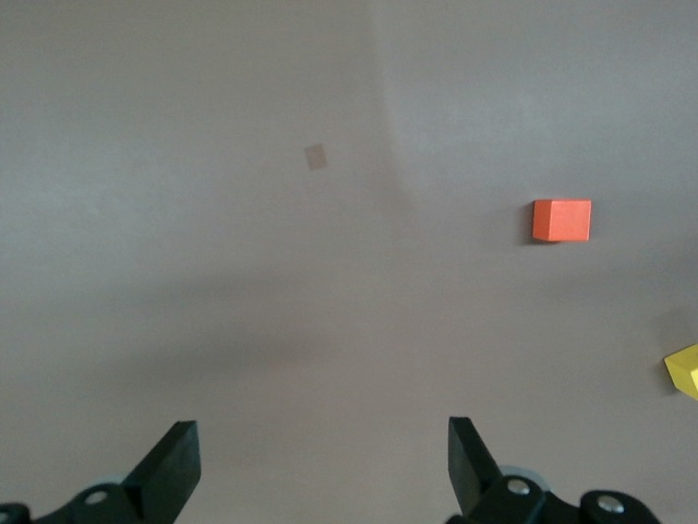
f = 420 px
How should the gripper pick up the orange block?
Line the fingers up with two opposite sides of the block, then close them gently and lift straight up.
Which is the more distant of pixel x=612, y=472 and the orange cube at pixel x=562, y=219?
pixel x=612, y=472
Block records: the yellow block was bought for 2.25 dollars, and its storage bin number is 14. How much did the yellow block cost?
2.25 dollars
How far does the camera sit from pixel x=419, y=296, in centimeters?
56.4 centimeters
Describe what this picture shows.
Two black gripper fingers reach in from the bottom over a plain greyish surface with an orange block and a partly visible yellow block on the right.
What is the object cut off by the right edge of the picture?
It is a yellow block, only partly in view.
